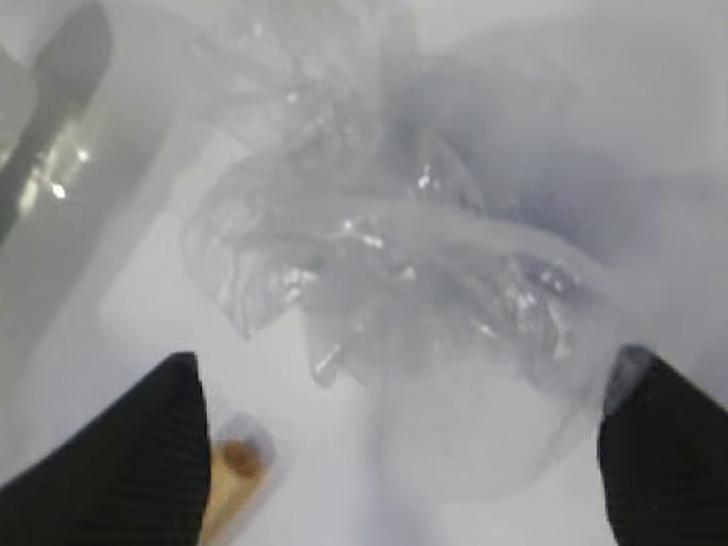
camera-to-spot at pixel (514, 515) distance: 6.1in
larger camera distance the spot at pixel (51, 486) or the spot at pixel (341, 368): the spot at pixel (341, 368)
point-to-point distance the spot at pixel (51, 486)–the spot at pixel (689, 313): 4.3in
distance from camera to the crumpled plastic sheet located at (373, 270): 6.2in
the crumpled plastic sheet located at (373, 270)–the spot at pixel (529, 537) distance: 2.4in
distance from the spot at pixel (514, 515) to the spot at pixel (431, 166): 2.8in
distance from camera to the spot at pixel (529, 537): 6.1in
